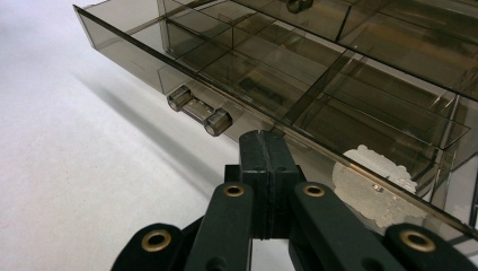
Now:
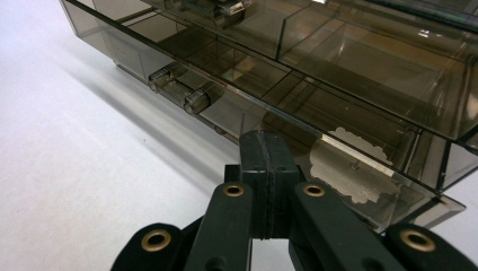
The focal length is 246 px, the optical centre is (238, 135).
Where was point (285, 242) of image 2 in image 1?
hidden
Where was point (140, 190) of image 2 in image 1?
[199, 156]
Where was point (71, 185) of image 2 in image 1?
[138, 149]
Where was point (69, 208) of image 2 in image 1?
[138, 167]
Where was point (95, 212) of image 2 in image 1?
[161, 172]
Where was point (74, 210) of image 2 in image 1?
[143, 169]
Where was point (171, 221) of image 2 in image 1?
hidden
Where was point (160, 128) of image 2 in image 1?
hidden
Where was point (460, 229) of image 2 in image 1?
out of view
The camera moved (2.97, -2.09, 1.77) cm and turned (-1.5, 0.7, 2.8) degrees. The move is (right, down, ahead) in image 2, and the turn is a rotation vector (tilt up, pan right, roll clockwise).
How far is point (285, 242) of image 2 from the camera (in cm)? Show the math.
Match in image 1: hidden, so can't triangulate
Depth ≈ 12.4 cm
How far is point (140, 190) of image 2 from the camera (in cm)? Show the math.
Match in image 1: (199, 156)
Lens distortion: small
Without the rotation = (199, 156) rotated by (1.5, -0.7, -2.8) degrees = (197, 152)
Parallax in x = 197 − 140 = 57 px
Pixels from centre = 197 − 238 = -41 px
Depth = (focal length × move right − pixels from centre × move ahead) ÷ parallax = (246 × 2.97 − (-41) × 1.77) ÷ 57 = (730.62 − (-72.57)) ÷ 57 = 803.19 ÷ 57 = 14.1 cm
